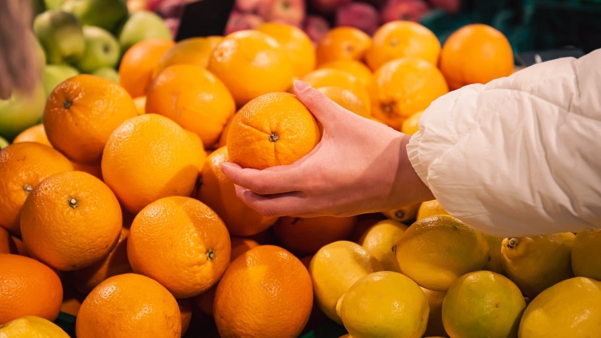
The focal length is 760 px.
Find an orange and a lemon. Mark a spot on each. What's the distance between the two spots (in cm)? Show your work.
Orange: pixel (129, 310), depth ≈ 55.0 cm
Lemon: pixel (439, 251), depth ≈ 57.6 cm
Gap across the image ≈ 23.3 cm
Depth gap = 57.6 − 55.0 = 2.6 cm
Distance = √(gap across the image² + depth gap²) = √(23.3² + 2.6²) = 23.4 cm
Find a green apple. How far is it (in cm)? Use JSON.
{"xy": [141, 29], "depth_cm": 111.4}
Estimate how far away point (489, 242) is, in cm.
60.4
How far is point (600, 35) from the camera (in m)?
1.278
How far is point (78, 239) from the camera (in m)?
0.587
